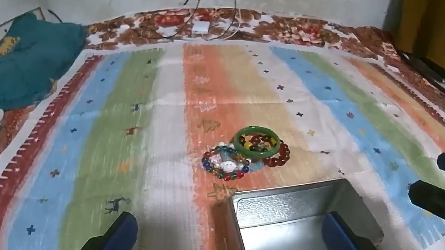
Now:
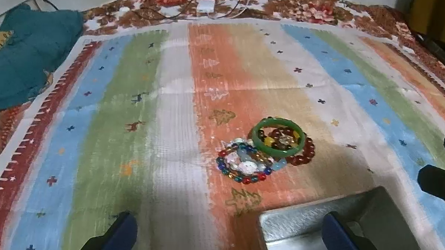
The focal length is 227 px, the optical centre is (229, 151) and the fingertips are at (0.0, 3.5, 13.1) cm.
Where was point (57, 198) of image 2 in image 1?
[59, 188]
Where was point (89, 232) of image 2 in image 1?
[87, 219]
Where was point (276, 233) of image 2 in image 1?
[250, 219]
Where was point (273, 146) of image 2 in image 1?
[251, 149]
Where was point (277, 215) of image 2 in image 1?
[249, 200]
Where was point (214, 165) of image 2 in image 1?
[199, 164]
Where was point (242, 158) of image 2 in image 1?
[224, 159]
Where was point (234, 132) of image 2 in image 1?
[218, 138]
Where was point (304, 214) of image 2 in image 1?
[273, 200]
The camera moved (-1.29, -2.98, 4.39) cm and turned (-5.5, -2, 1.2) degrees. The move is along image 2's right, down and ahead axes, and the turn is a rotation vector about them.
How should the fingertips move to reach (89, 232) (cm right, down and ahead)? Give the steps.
In image 1: (87, 219)
Lens distortion: too large to triangulate
Depth ≈ 21.3 cm
Right of the camera ≈ -16.1 cm
Down from the camera ≈ 9.3 cm
Offset = (right, down, depth) − fingertips = (-16.1, 9.3, 21.3) − (0.0, 3.5, 13.1) = (-16.1, 5.8, 8.2) cm
Between the fingers? no
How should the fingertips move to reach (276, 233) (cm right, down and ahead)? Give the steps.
In image 1: (250, 219)
Lens distortion: too large to triangulate
Depth ≈ 21.0 cm
Right of the camera ≈ 4.6 cm
Down from the camera ≈ 8.1 cm
Offset = (right, down, depth) − fingertips = (4.6, 8.1, 21.0) − (0.0, 3.5, 13.1) = (4.6, 4.6, 7.9) cm
Between the fingers? no
